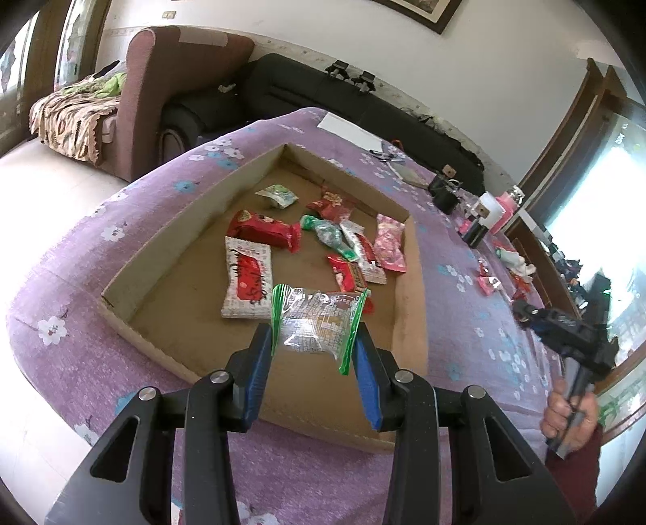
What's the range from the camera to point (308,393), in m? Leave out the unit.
0.149
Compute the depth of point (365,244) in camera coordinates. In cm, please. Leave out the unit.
25.8
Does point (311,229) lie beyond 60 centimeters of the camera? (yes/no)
no
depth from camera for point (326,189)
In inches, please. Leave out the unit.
12.8
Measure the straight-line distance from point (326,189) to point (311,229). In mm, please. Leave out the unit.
101
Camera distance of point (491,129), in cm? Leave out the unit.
129.5
